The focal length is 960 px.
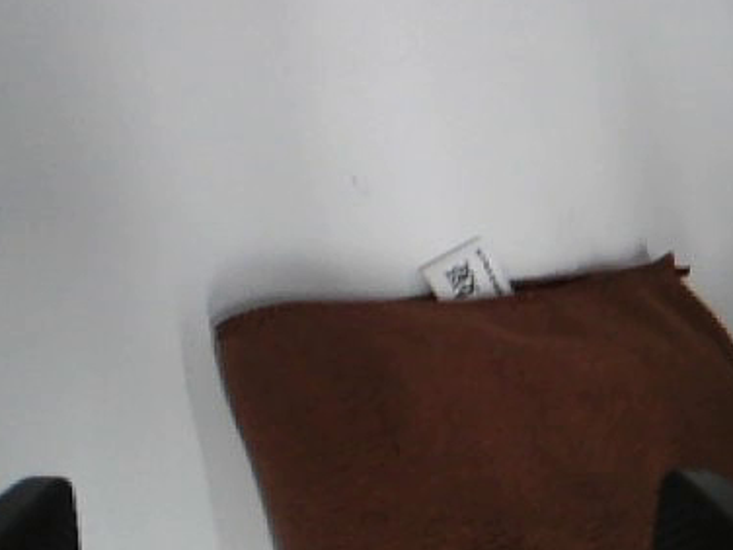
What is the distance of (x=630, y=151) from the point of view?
0.34m

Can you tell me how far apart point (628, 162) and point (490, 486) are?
13.4cm

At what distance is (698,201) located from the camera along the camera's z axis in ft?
1.15

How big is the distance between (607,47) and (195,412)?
19.1cm

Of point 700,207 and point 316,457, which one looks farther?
point 700,207

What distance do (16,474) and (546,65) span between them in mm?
209

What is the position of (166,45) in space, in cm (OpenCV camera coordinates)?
(-5.5, -6.3, 26.7)

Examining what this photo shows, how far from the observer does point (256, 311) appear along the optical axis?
0.845 ft

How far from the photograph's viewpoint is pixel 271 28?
28.2 cm

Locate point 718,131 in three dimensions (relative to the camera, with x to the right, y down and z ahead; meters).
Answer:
(0.130, -0.053, 0.358)

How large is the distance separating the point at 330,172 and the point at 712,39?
0.17 metres

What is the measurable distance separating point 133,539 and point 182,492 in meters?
0.02

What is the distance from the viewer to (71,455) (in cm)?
24.5

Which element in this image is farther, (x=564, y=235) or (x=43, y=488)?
(x=564, y=235)

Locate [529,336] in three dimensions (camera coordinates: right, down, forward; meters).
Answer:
(0.049, 0.019, 0.291)

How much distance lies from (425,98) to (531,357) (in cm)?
8.7

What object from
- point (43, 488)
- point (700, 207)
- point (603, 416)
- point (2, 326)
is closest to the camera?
point (43, 488)

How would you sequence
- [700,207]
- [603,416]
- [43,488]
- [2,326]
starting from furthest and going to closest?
1. [700,207]
2. [603,416]
3. [2,326]
4. [43,488]

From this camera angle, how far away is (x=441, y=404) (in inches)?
10.48

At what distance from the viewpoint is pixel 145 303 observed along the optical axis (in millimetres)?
257

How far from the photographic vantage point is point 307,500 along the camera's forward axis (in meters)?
0.25

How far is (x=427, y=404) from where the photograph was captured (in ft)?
0.87
